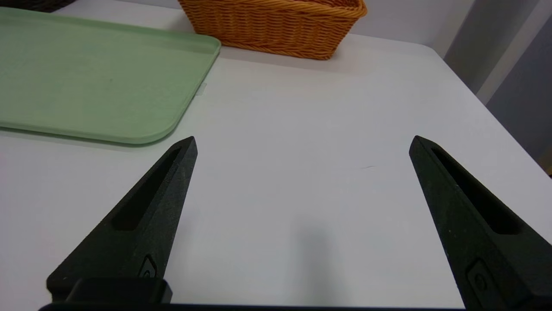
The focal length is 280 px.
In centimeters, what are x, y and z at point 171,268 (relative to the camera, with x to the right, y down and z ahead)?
(-6.9, 7.2, 18.1)

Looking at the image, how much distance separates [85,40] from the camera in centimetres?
40.9

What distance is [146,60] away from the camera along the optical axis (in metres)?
0.386

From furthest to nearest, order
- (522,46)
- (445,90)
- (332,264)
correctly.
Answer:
(522,46), (445,90), (332,264)

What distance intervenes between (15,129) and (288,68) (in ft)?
1.069

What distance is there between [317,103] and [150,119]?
0.644 ft

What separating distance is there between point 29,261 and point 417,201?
292 millimetres

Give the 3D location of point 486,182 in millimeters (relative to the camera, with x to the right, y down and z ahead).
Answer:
(210, 25, 280)

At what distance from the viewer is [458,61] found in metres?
0.619

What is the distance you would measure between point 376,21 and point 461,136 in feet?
1.107

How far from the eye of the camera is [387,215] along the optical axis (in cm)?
23.3

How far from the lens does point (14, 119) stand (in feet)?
0.876

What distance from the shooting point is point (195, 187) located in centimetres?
23.3

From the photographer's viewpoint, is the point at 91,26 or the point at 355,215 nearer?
the point at 355,215

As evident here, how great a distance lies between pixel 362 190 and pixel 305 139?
0.267ft

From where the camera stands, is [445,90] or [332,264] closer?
[332,264]

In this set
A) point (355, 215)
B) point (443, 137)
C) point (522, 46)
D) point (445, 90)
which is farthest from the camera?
point (522, 46)

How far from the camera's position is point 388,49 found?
541mm

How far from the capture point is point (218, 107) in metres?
0.324

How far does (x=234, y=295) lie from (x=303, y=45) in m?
0.378

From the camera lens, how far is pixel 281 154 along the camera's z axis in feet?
0.904

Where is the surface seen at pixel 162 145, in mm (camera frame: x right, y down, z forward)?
(-110, -11, 266)

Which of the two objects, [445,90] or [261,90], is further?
[445,90]
